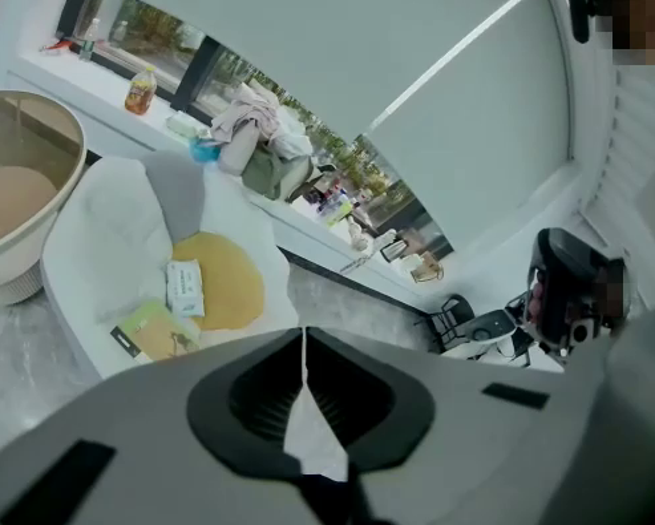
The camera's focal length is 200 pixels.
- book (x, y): (150, 327)
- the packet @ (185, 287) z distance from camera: 540 millimeters
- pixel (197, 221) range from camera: 668 millimeters
